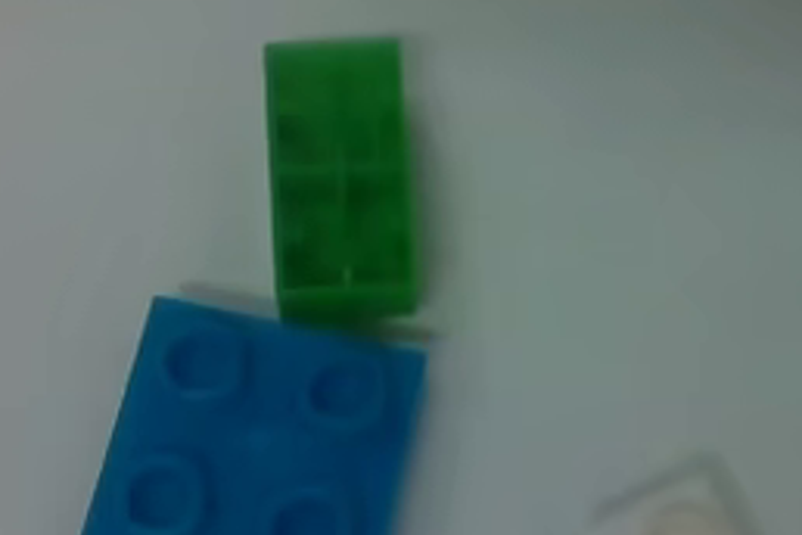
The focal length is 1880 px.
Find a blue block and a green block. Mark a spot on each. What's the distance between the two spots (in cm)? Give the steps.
Blue block: at (262, 433), depth ≈ 19.8 cm
Green block: at (340, 144), depth ≈ 21.1 cm
Offset in the image plane ≈ 3.2 cm
Depth offset = 21.1 − 19.8 = 1.3 cm
Total distance = √(offset in the image plane² + depth offset²) = √(3.2² + 1.3²) = 3.5 cm
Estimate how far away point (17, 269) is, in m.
0.213
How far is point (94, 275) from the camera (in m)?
0.213
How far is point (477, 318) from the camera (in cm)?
21.4
